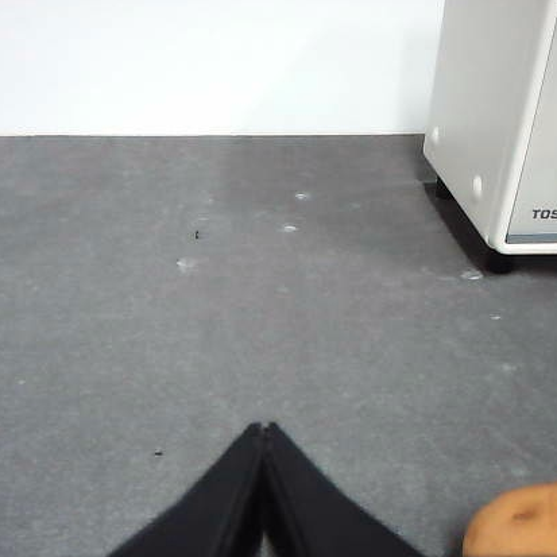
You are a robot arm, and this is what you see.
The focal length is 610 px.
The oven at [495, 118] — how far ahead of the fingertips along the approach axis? About 0.320 metres
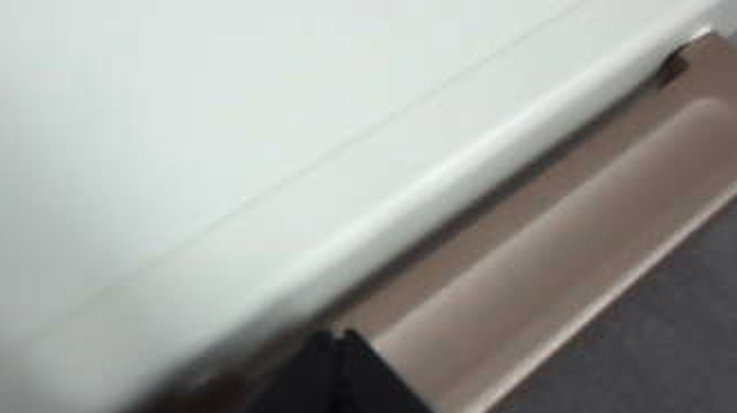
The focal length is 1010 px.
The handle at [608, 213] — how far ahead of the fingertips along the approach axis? About 0.048 metres
